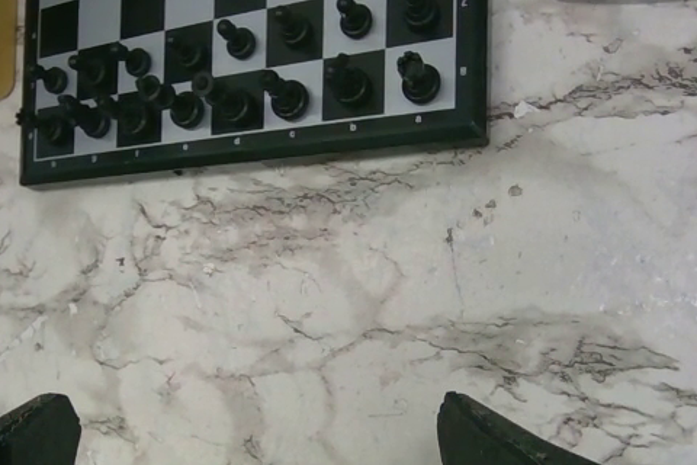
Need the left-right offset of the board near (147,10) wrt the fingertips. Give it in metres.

0.068 left

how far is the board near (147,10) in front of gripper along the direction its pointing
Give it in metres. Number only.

0.286

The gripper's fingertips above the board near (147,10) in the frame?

no

